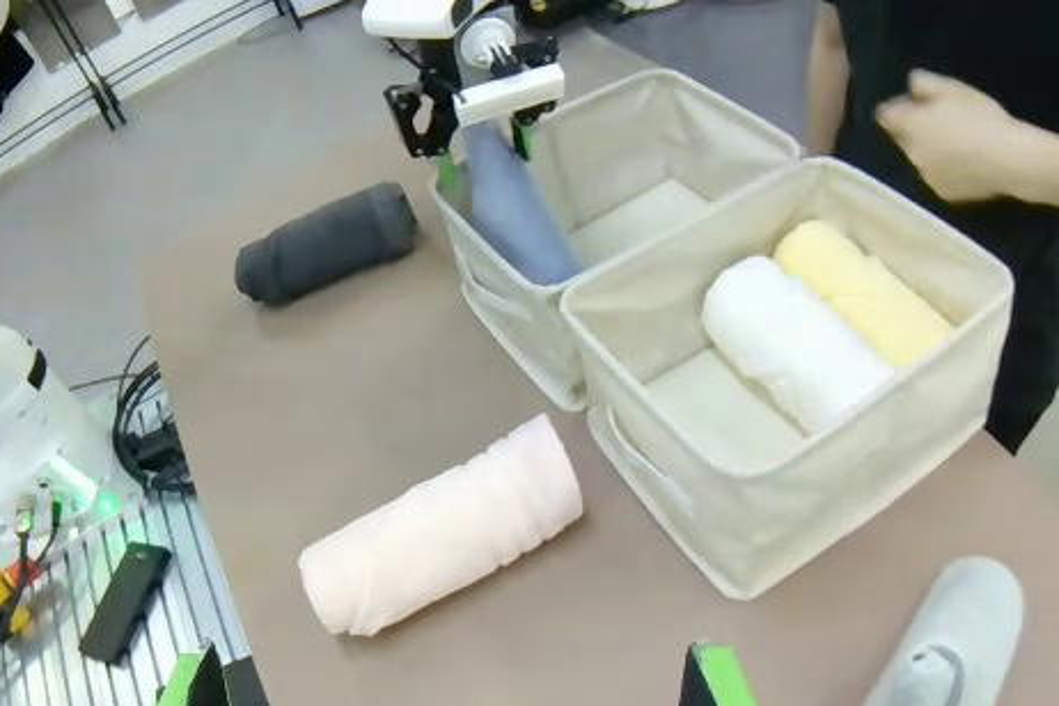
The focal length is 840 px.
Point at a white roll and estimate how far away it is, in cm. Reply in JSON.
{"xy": [459, 526], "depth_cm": 59.1}
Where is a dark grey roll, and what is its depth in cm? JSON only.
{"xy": [356, 232], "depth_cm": 87.5}
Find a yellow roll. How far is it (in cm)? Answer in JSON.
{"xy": [856, 283], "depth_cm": 60.3}
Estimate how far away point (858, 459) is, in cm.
49.5
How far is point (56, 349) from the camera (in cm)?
264.5
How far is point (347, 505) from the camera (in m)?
0.72
